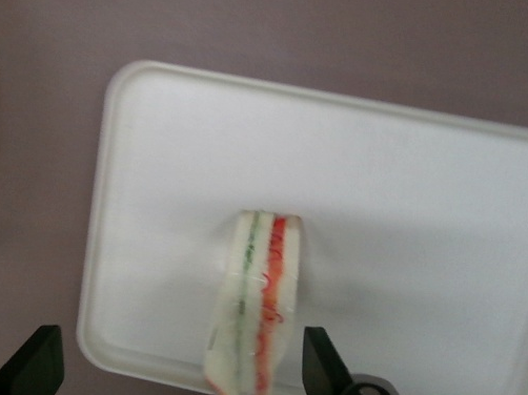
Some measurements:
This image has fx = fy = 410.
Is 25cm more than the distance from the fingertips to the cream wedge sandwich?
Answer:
yep
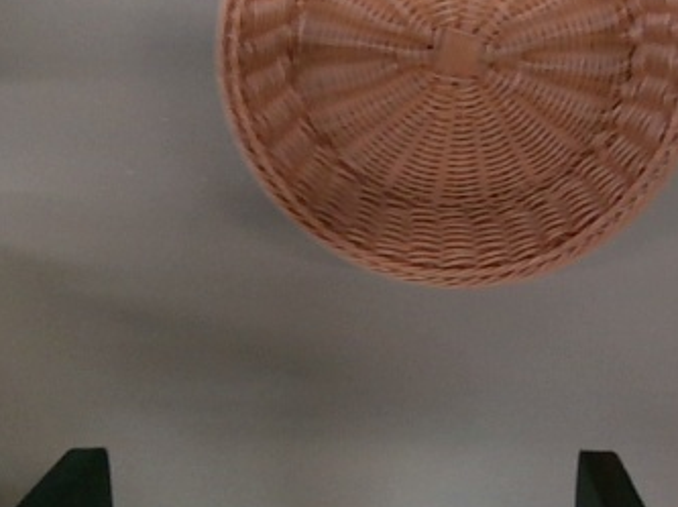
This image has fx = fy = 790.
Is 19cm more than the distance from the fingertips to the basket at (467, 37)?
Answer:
nope
